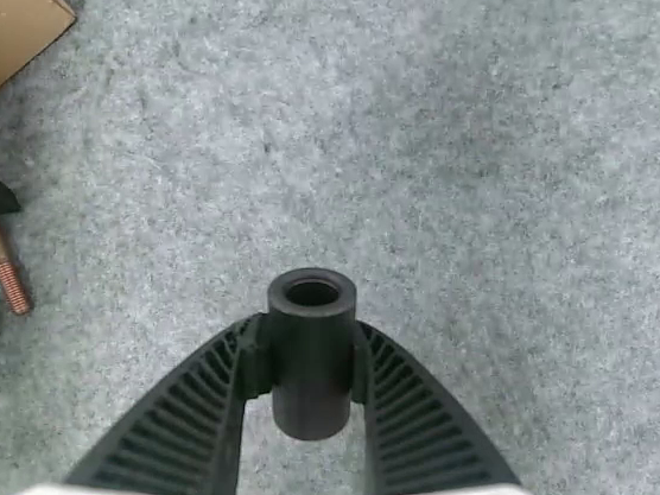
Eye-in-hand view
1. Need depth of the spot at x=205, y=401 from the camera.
It's roughly 10.1 cm from the lens.
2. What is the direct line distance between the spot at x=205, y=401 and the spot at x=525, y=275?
About 19.7 cm apart.
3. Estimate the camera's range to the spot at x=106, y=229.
Maybe 28.1 cm.
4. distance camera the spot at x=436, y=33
About 26.8 cm.
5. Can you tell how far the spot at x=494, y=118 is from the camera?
Depth: 26.3 cm.
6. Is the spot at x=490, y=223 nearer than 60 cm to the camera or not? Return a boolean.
True
